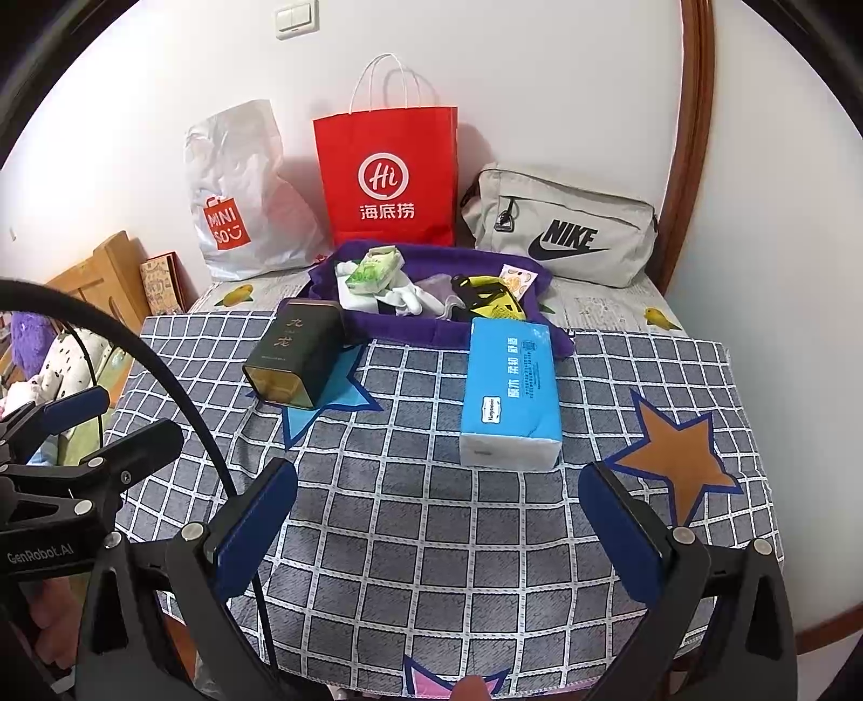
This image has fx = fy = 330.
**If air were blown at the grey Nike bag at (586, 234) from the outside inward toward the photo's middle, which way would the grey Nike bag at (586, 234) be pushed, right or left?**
left

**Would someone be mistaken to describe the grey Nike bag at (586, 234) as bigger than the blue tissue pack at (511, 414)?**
no

